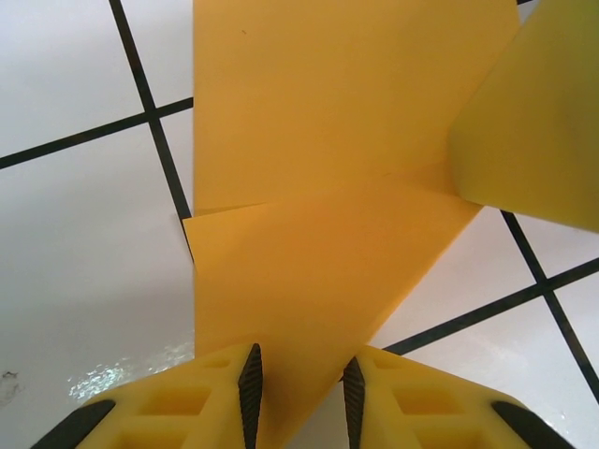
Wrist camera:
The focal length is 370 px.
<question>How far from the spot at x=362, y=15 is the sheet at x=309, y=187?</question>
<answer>7.0 cm</answer>
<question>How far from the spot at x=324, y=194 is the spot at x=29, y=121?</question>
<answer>10.2 cm</answer>
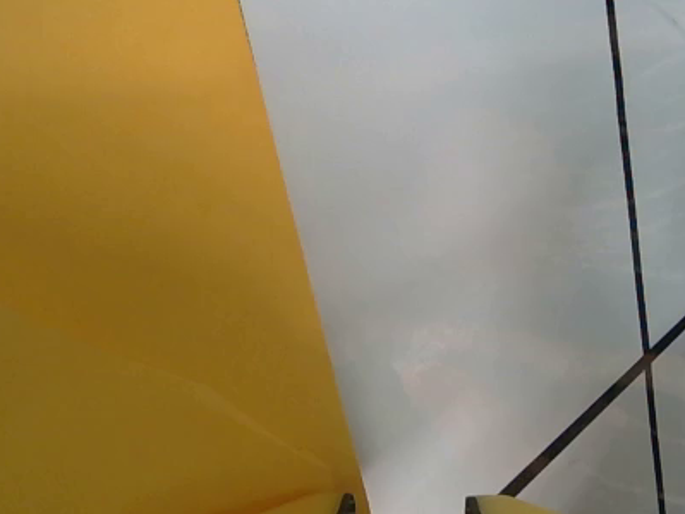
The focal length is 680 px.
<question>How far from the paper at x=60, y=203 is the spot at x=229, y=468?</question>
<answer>3.7 cm</answer>
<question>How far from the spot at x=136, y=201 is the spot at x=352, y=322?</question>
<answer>3.9 cm</answer>
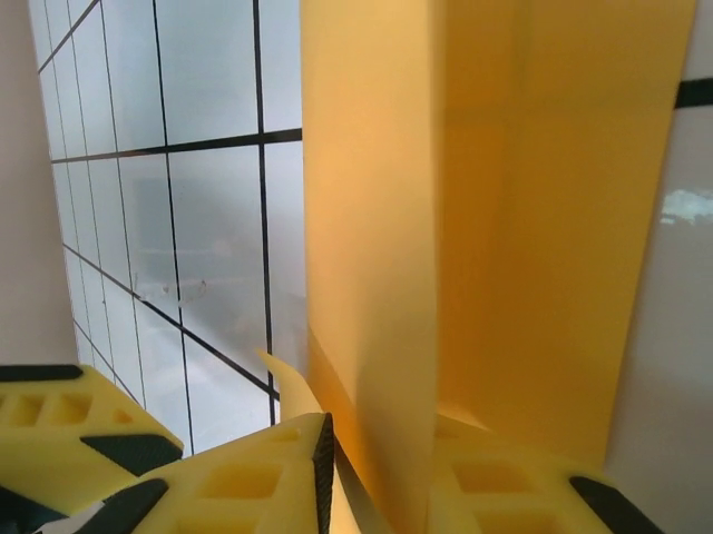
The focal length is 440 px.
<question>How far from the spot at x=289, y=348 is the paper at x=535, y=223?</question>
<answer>10.7 cm</answer>
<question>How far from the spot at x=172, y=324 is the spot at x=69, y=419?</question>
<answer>14.1 cm</answer>
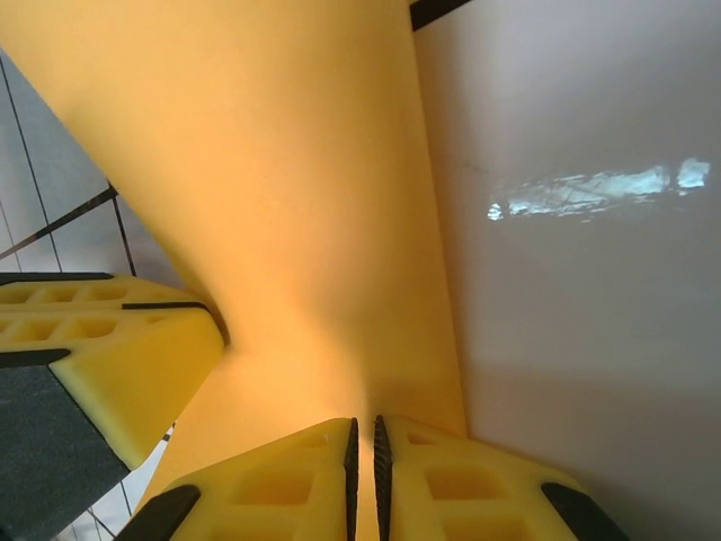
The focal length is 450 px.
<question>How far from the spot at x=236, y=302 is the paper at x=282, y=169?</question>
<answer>4.4 cm</answer>
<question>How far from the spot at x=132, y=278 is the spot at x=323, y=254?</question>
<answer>7.9 cm</answer>
